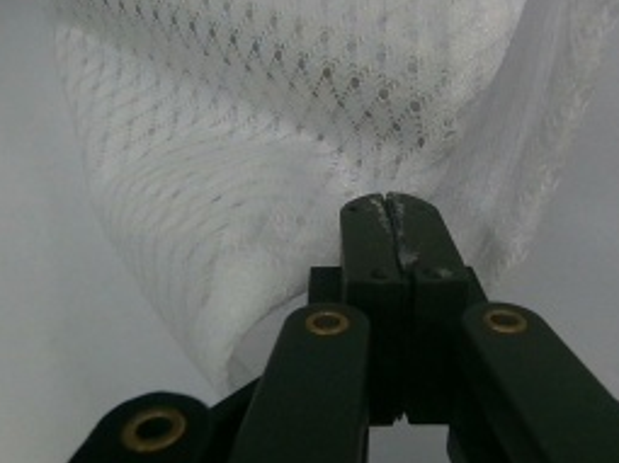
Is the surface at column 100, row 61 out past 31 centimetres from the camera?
No.
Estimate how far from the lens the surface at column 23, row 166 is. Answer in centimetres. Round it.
18 centimetres.
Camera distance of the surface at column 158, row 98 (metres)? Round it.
0.17 metres.
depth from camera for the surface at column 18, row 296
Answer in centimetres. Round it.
16 centimetres.
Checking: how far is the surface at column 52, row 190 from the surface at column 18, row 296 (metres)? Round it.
0.03 metres.
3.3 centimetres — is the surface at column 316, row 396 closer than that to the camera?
No.
